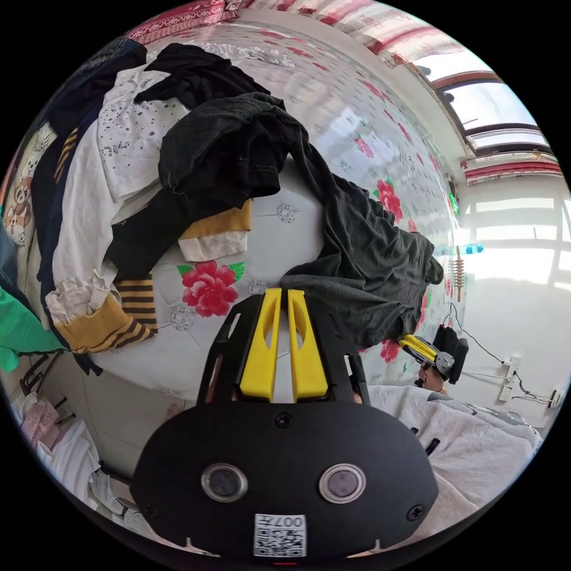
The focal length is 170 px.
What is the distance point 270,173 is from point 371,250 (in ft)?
0.89

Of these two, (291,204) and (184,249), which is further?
(291,204)

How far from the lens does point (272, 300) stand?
10.9 centimetres

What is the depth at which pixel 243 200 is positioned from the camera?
19.1 cm

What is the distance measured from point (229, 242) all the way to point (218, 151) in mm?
122

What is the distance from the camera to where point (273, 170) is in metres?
0.19

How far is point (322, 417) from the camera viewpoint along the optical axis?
0.05m

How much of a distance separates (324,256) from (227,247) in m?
0.17

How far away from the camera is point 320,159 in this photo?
0.827 feet

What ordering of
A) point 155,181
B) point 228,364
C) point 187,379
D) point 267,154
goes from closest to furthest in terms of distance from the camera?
point 228,364 → point 155,181 → point 267,154 → point 187,379

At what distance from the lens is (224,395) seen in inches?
2.21

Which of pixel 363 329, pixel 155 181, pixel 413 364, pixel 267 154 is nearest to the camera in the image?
pixel 155 181

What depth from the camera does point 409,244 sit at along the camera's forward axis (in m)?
0.42

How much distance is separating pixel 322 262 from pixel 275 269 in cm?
8.3

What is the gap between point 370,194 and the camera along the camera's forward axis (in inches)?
14.54

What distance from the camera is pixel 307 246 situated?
28.7 centimetres

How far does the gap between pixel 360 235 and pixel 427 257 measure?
39.1cm

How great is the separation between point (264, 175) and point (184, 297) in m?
0.20

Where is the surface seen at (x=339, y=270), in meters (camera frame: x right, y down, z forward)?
(0.099, -0.038, 0.314)

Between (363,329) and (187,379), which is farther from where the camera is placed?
(363,329)

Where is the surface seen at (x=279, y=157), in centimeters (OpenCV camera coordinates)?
(-1.2, -18.9, 19.5)

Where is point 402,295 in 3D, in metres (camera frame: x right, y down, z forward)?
(0.346, 0.015, 0.434)

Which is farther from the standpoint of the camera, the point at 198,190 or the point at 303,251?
the point at 303,251
